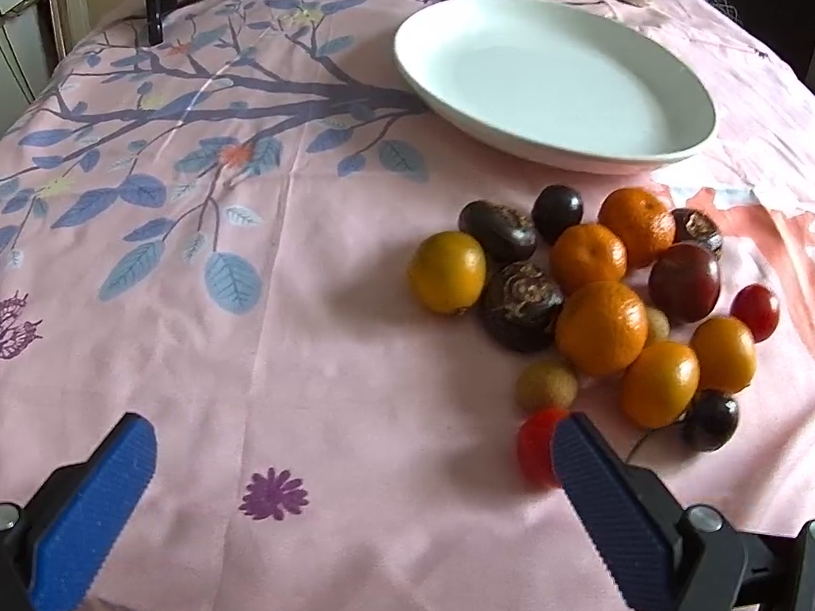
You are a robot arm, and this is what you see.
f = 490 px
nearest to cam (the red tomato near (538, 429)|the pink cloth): red tomato
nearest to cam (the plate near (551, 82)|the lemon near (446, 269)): lemon
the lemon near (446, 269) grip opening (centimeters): 3.4
